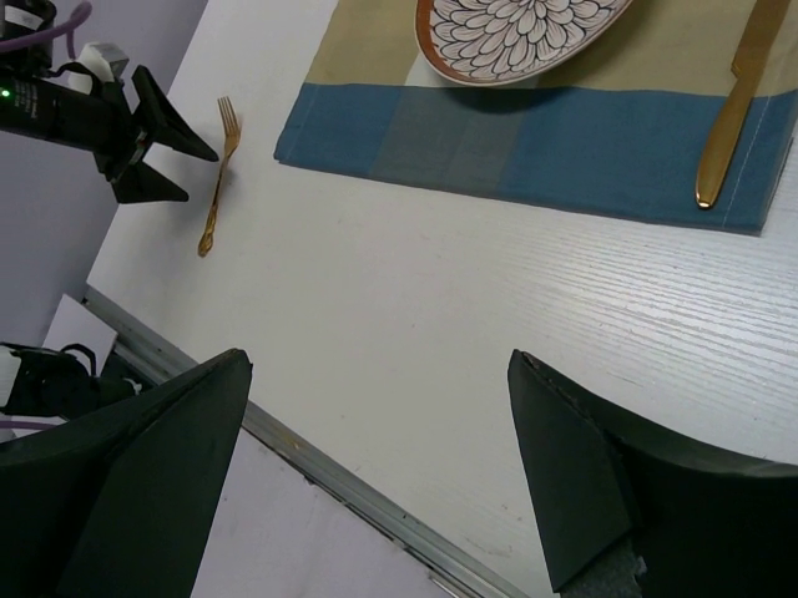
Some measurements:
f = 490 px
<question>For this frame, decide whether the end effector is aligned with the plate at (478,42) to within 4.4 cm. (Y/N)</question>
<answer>N</answer>
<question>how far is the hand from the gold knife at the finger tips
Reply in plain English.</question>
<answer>About 34.6 cm from the gold knife.</answer>
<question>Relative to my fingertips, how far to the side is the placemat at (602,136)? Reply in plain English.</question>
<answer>Best guess: 15.7 cm right.</answer>
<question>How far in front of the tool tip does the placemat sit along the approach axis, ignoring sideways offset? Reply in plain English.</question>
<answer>About 24.7 cm, forward only.</answer>
